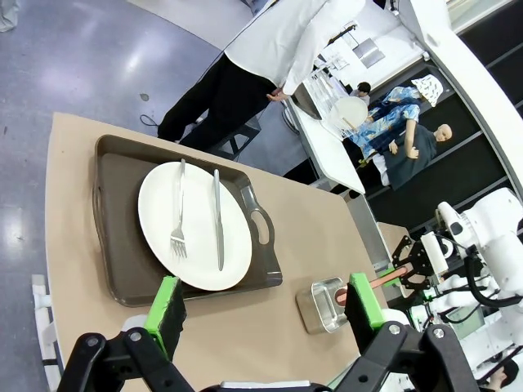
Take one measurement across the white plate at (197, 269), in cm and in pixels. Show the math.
Physical size ≈ 25.3 cm
Edges: (146, 177), (244, 275)
Apparent size = √((244 − 146)² + (275 − 177)²) = 139 px
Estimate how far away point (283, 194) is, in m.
0.879
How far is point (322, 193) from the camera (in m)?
1.127
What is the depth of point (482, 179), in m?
3.489
